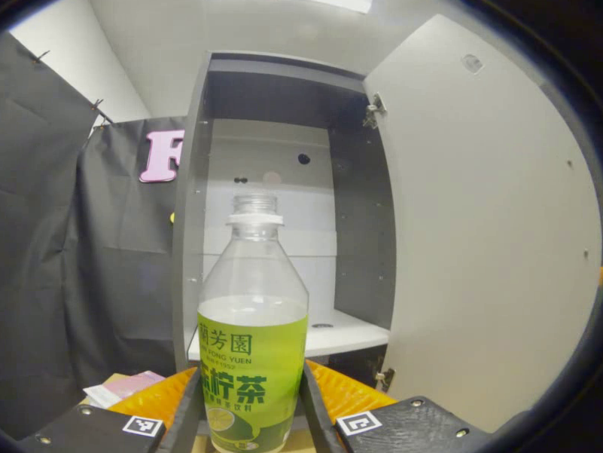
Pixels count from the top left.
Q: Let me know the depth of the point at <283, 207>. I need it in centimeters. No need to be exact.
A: 66 centimeters.
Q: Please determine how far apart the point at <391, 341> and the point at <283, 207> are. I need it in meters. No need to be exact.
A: 0.47 meters.
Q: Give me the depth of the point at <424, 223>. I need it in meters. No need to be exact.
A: 0.35 meters.
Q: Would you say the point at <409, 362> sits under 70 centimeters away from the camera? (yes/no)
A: Yes.
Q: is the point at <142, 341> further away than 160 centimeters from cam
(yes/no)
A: No.
